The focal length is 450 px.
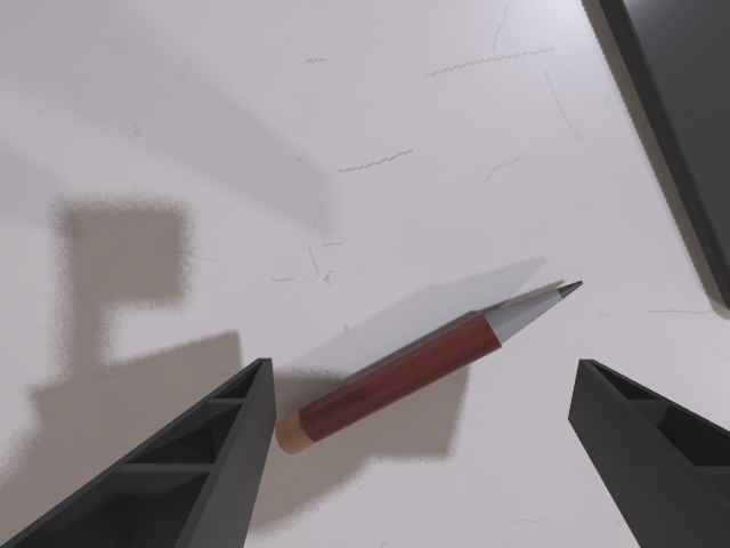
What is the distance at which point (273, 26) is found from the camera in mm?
124

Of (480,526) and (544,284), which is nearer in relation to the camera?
(544,284)

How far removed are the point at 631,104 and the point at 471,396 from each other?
0.107 m

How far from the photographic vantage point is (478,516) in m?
0.183

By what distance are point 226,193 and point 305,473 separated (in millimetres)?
111

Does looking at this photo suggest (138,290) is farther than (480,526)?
No

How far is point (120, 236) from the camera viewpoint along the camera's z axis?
0.473 ft

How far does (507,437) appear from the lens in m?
0.170

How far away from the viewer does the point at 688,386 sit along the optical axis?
0.531 feet

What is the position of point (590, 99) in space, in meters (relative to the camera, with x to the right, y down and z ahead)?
(0.065, -0.050, 0.130)

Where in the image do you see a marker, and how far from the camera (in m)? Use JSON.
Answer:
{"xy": [412, 371], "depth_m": 0.146}

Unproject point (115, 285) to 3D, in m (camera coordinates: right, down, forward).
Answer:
(-0.083, 0.004, 0.150)

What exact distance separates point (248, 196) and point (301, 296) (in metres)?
0.037

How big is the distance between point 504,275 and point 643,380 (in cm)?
6.7

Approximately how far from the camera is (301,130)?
0.133 meters

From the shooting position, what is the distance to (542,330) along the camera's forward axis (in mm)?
155

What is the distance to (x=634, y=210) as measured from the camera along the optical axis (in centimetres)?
14.1

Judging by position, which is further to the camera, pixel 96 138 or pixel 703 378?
pixel 703 378
